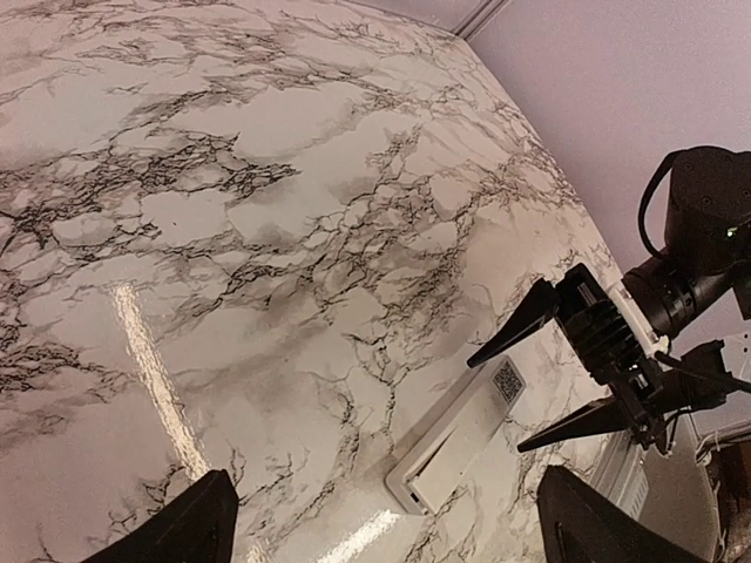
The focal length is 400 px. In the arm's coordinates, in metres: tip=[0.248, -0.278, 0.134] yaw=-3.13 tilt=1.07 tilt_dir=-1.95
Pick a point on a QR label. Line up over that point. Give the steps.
QR label: pixel (507, 380)
Where the gripper would land: (253, 490)
Gap right in the picture ≈ 0.184 m
Gap up in the picture ≈ 0.086 m
Picture right, in the arm's axes = (cos(yaw), sin(yaw)) = (cos(-3.13), sin(-3.13)) = (-1.000, -0.012)
Picture up, in the arm's axes = (-sin(yaw), cos(yaw)) = (0.012, -1.000)
Move = gap right × picture right + gap up × picture up = 0.184 × (-1.000, -0.012) + 0.086 × (0.012, -1.000) = (-0.183, -0.088) m
Goal = tip + move = (0.248, -0.278) + (-0.183, -0.088) = (0.065, -0.366) m
Distance to move = √((-0.183)² + (-0.088)²) = 0.203 m
Already lined up (within 0.02 m)? 0.203 ≥ 0.02, so no
